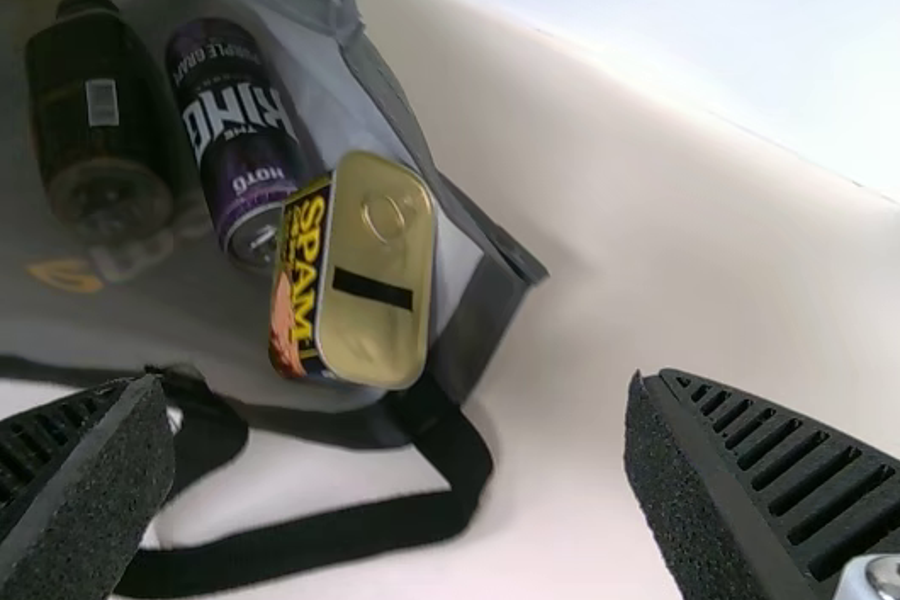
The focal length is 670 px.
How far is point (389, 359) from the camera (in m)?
0.29
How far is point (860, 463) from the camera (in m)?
0.08
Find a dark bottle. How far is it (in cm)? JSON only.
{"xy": [101, 114], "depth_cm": 34.8}
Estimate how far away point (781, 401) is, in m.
0.29
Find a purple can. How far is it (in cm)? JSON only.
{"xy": [236, 138], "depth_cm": 32.8}
